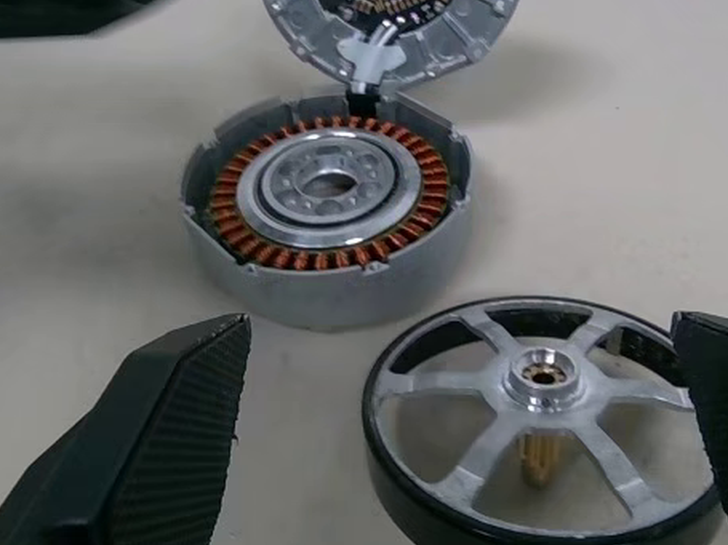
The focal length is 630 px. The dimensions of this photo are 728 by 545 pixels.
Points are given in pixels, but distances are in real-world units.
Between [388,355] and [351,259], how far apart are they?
0.037 metres

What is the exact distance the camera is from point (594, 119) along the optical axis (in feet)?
0.840

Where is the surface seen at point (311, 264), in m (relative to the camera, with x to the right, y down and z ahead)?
(-0.015, -0.002, 0.187)

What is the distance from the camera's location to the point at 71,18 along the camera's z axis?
0.463 ft

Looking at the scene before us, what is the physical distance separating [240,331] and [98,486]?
0.136 feet

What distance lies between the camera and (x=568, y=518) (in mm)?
152

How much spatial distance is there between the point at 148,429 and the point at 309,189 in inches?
5.76

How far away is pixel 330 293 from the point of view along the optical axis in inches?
7.05

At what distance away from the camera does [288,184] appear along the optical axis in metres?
0.209

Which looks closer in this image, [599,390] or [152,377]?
[152,377]

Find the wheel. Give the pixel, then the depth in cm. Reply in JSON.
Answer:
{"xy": [543, 437], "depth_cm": 14.9}

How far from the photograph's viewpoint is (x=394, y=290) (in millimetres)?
186

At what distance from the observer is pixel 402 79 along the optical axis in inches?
9.07

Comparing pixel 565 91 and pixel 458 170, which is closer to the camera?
pixel 458 170

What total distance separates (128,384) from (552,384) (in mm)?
102

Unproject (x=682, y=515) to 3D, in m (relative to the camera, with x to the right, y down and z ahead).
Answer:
(0.059, 0.045, 0.116)

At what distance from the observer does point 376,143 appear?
0.221 m

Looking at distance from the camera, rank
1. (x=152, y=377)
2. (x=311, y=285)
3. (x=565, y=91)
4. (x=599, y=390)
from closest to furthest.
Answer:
(x=152, y=377)
(x=599, y=390)
(x=311, y=285)
(x=565, y=91)
